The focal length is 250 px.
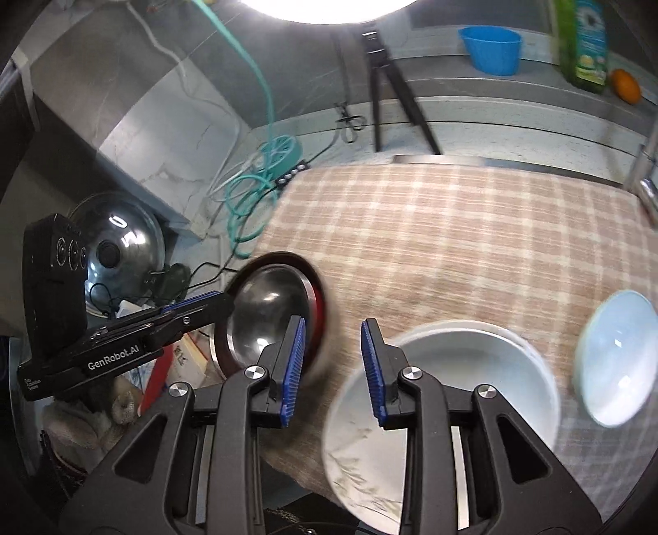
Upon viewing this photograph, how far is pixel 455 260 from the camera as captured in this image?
0.777 feet

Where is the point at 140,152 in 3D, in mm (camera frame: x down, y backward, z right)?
(-215, -366, -380)

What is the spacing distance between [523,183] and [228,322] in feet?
1.25

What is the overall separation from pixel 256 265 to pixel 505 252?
262mm

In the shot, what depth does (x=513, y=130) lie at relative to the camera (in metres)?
0.30

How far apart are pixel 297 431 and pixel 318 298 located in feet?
0.53

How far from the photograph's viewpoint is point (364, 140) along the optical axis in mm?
435

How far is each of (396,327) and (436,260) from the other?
8.0cm

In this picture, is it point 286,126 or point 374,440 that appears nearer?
point 374,440

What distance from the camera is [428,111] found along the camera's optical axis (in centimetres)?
36.6

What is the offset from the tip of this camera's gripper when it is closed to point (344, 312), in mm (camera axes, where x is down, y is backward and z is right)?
(19, -139, 14)

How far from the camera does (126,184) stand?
404 mm

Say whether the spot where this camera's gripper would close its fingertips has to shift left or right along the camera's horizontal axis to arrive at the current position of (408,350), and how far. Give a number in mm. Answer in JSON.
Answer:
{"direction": "right", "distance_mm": 58}

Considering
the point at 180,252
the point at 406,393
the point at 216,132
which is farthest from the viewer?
the point at 180,252

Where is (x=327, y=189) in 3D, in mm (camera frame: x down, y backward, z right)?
(-105, -367, -4)

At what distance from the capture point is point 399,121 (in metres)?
0.41

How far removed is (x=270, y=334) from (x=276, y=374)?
179 mm

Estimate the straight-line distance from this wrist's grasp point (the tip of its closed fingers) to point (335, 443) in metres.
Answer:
0.11

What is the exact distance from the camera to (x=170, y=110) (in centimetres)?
39.3

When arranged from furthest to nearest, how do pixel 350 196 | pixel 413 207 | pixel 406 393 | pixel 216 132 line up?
pixel 216 132, pixel 350 196, pixel 413 207, pixel 406 393

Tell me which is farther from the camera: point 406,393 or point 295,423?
point 295,423

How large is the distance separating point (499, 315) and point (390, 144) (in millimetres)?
331

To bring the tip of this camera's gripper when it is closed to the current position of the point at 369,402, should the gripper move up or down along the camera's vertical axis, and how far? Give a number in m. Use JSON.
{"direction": "down", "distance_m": 0.079}

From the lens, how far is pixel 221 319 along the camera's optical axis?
6.49 inches

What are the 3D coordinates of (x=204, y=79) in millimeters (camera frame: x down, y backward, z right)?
(-427, -431, -298)

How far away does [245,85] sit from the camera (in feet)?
1.47
